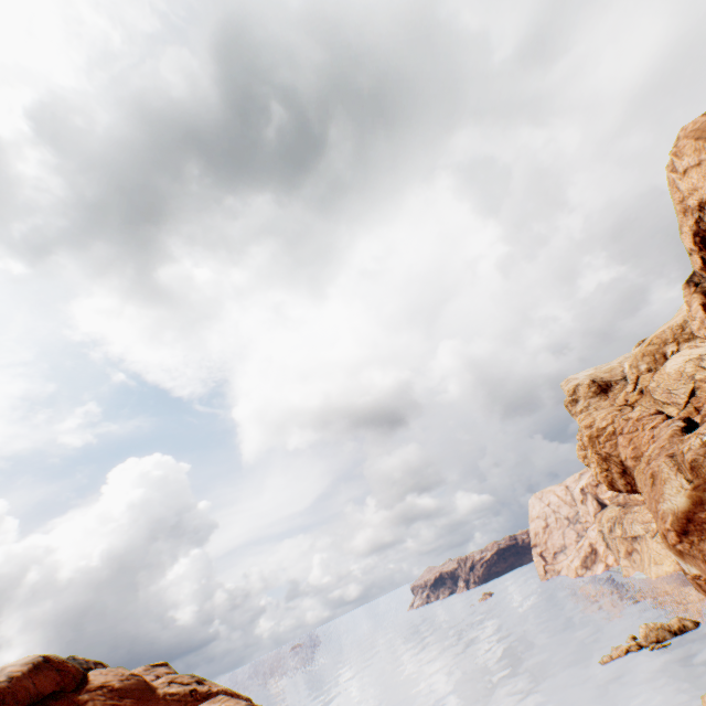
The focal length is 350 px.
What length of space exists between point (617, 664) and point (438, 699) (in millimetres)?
39871

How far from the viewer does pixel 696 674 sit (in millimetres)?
47750

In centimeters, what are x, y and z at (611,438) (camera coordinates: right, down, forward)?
(4138, 1368, 5647)

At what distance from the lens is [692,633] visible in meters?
57.3

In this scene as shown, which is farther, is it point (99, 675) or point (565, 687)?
point (565, 687)

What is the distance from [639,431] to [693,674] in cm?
3255

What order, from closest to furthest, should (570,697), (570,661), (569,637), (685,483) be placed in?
(685,483), (570,697), (570,661), (569,637)

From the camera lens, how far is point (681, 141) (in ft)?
50.9

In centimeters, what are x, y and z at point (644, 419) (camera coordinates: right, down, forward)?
(4306, 985, 5209)

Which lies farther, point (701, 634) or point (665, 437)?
point (701, 634)

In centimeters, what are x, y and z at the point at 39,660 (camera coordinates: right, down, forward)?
(-2145, 2100, 2412)

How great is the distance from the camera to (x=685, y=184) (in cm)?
1527

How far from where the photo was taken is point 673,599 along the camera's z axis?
235ft

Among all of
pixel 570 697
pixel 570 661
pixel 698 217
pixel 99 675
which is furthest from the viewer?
pixel 570 661

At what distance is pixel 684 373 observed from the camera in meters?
51.3

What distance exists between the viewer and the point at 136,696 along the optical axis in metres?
25.4

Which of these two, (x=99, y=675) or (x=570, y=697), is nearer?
(x=99, y=675)

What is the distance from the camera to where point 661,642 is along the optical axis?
58.9 m

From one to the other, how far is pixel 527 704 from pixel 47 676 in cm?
7233

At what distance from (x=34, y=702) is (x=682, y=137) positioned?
4672cm

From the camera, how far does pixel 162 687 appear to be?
28156mm

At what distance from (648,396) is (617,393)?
28.5 ft

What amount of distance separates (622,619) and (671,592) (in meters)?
12.3
